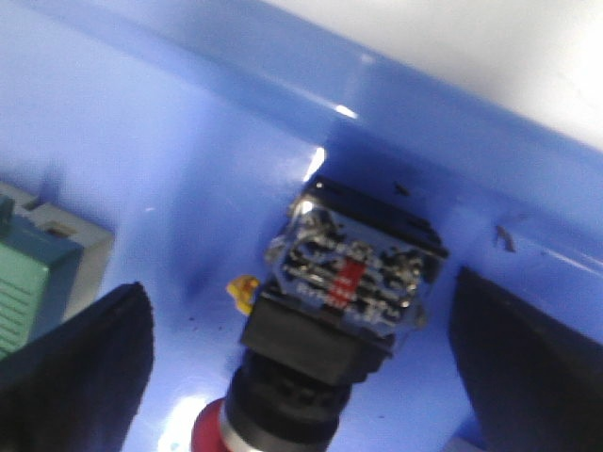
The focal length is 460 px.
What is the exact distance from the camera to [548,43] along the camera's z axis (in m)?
0.113

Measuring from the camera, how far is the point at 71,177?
0.447ft

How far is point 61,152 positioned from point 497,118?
0.383 feet

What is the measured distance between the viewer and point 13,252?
4.42 inches

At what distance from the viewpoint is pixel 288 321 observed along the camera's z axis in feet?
0.340

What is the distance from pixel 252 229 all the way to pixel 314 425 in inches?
2.07

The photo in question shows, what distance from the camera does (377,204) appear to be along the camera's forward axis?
0.114 metres

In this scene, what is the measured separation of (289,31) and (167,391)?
11.7 cm

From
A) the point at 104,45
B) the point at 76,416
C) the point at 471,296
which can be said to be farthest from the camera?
the point at 104,45

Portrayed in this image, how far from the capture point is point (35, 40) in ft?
0.425

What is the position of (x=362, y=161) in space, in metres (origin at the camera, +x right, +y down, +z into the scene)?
(0.016, -0.011, 0.119)

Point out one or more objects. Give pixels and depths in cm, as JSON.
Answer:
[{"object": "button", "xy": [331, 316], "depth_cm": 10.2}, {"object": "blue tray", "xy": [141, 140], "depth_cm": 13.1}]

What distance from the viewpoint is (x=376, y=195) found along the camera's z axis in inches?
4.83

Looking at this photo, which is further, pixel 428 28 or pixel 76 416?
pixel 428 28

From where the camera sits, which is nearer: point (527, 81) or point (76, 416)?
point (76, 416)

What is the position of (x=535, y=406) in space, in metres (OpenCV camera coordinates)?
(0.039, 0.034, 0.078)

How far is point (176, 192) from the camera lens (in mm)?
132
